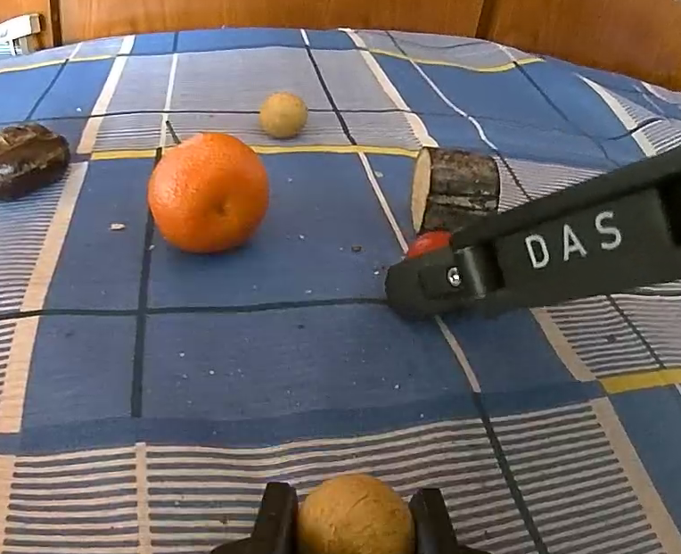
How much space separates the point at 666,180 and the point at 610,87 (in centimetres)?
47.7

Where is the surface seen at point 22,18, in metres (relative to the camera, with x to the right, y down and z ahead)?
(-0.249, -0.217, 0.350)

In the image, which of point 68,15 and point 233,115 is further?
point 68,15

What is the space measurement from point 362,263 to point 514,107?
219 millimetres

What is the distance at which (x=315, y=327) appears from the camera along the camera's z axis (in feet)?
0.539

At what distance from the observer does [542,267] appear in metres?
0.085

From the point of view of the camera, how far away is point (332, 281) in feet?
0.599

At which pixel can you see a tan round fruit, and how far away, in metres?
(355, 539), 0.093 metres

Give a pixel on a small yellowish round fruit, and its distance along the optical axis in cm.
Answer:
[283,115], 25.6 cm

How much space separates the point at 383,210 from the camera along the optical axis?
8.77 inches

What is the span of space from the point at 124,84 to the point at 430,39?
0.868ft

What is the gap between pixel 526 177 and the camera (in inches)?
10.50

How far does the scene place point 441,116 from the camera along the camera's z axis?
309 millimetres

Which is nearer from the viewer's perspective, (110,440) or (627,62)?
(110,440)

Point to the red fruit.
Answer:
(430, 244)

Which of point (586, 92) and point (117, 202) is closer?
point (117, 202)

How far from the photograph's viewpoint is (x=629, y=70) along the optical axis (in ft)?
1.744

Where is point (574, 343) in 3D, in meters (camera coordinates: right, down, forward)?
(0.080, 0.021, 0.174)

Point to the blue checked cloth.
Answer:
(263, 363)

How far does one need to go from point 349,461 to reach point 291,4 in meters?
0.417

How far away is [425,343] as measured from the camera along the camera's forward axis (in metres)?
0.165
